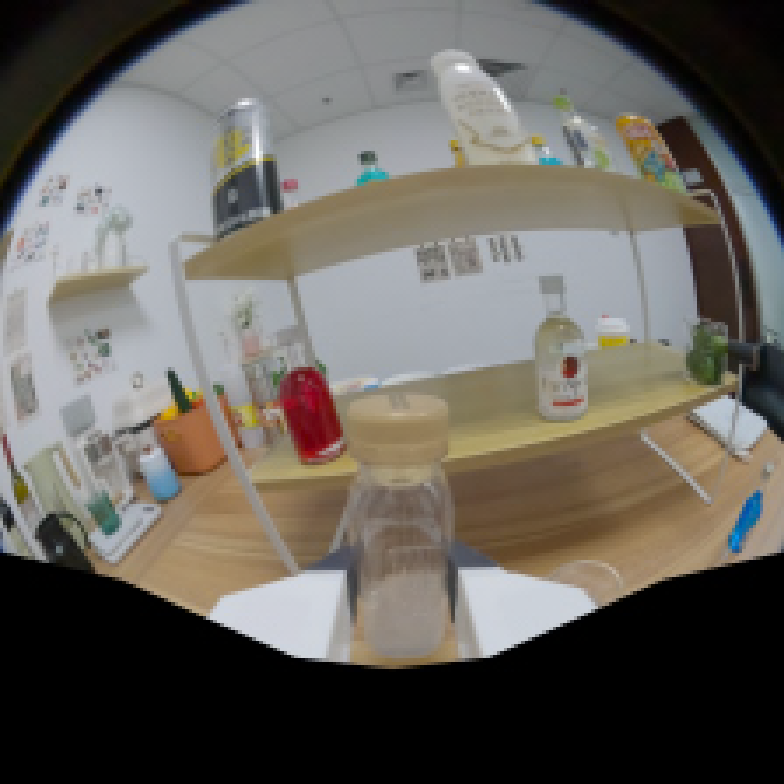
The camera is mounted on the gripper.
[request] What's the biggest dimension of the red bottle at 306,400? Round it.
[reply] ~3 inches
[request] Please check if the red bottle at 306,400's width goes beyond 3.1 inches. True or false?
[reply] False
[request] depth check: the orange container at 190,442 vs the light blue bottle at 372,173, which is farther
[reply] The orange container
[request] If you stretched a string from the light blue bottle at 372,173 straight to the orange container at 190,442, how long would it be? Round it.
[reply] ~25 inches
